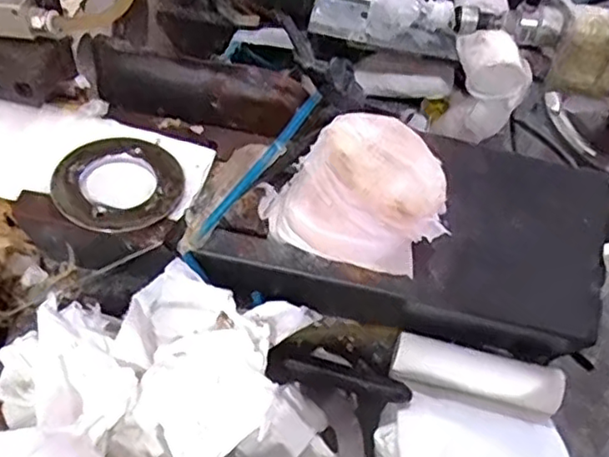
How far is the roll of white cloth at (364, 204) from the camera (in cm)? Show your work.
Edge pixels: (257, 186), (446, 186)
Real size ≈ 12.3 cm
Apparent size = 446 - 257 = 189 px
Focal length ≈ 640 px
Distance = focal length × real size / apparent size = 640 × 12.3 / 189 = 41.7 cm
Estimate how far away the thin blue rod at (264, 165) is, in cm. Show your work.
Edge pixels: (320, 94), (198, 240)
Real size ≈ 11.6 cm
Apparent size = √((320 - 198)² + (240 - 94)²) = 190 px
Distance = focal length × real size / apparent size = 640 × 11.6 / 190 = 39.1 cm
